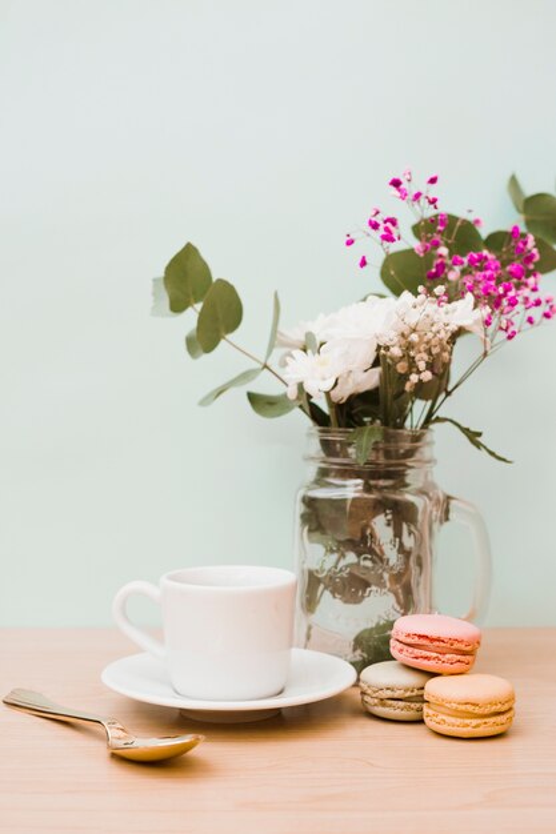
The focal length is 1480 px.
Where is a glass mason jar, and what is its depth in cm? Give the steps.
Pixel: (374, 542)
Edge pixels: (347, 660), (395, 430)
Size in the image = √((395 - 347)² + (660 - 430)²) = 235 px
Physical size ≈ 12.8 cm
Distance from the camera = focal length · physical size / size in the image = 1480 · 12.8 / 235 = 80.6 cm
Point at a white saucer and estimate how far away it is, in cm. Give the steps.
Pixel: (296, 689)
Edge pixels: (110, 686), (355, 678)
Size in the image = √((355 - 110)² + (686 - 678)²) = 245 px
Physical size ≈ 12.4 cm
Distance from the camera = focal length · physical size / size in the image = 1480 · 12.4 / 245 = 74.9 cm
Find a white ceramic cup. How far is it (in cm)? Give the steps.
Pixel: (220, 629)
Edge pixels: (112, 609), (292, 642)
Size in the image = √((292 - 112)² + (642 - 609)²) = 183 px
Physical size ≈ 8.9 cm
Distance from the camera = focal length · physical size / size in the image = 1480 · 8.9 / 183 = 72.0 cm
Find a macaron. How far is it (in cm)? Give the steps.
Pixel: (435, 642)
Edge pixels: (391, 637), (478, 648)
Size in the image = √((478 - 391)² + (648 - 637)²) = 88 px
Physical size ≈ 4.3 cm
Distance from the camera = focal length · physical size / size in the image = 1480 · 4.3 / 88 = 72.3 cm
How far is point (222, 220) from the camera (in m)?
0.973
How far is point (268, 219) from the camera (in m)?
0.975
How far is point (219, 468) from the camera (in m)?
0.967
